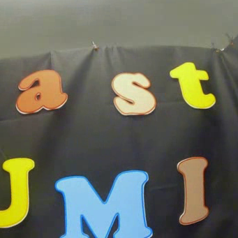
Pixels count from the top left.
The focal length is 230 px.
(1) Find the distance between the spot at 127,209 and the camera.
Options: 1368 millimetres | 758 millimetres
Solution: 758 millimetres
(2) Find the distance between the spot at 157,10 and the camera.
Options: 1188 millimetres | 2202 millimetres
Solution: 2202 millimetres
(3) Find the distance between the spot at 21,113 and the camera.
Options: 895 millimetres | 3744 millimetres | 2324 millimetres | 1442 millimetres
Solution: 895 millimetres
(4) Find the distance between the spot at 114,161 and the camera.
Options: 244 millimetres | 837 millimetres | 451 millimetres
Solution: 837 millimetres
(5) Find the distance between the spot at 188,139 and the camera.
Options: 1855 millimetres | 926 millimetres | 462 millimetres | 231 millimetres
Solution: 926 millimetres
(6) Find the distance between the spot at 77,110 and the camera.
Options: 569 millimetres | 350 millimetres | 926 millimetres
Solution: 926 millimetres
